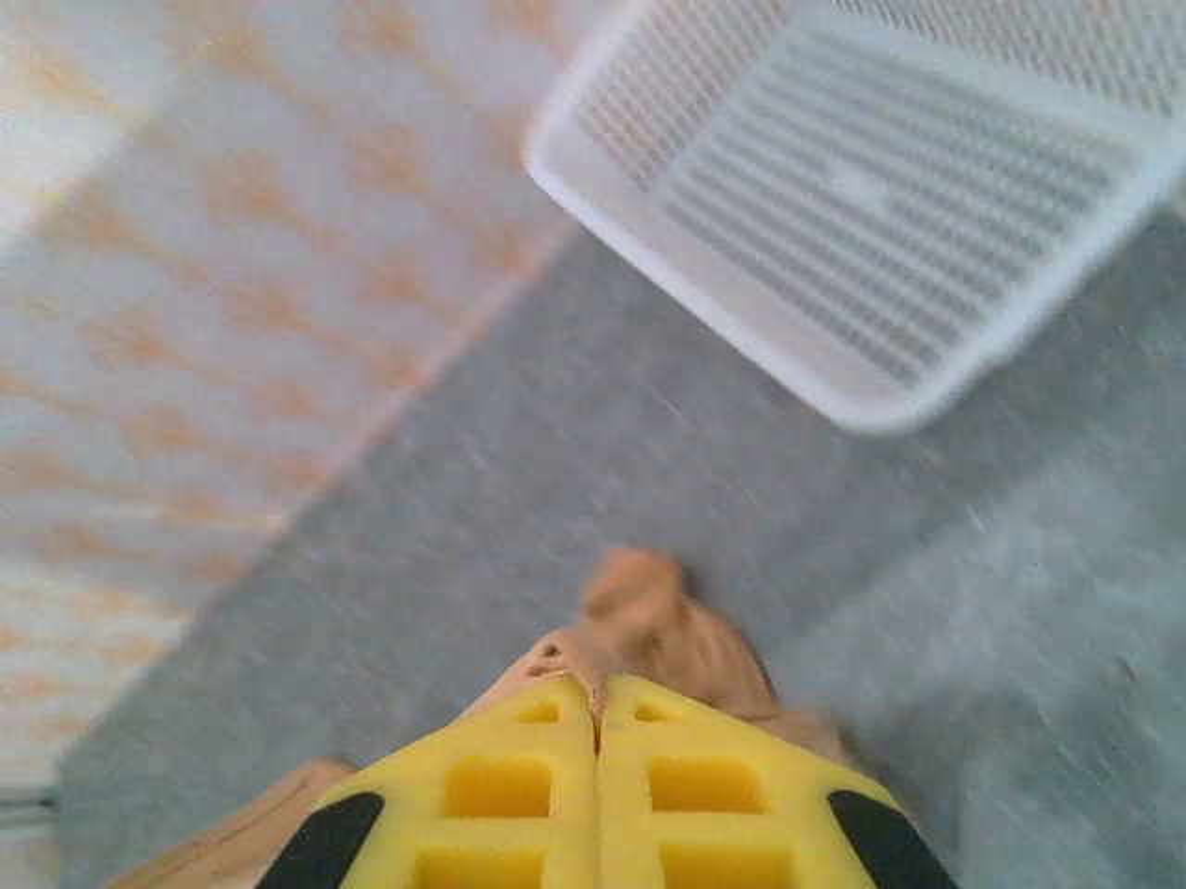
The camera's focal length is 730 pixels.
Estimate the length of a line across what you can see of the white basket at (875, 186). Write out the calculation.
Actual size ≈ 29.5 cm
Edge pixels: (575, 216), (1148, 216)
Apparent size = 1148 − 575 = 573 px
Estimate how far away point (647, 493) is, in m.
0.493
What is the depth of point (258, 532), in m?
0.705
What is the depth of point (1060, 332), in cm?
38.1
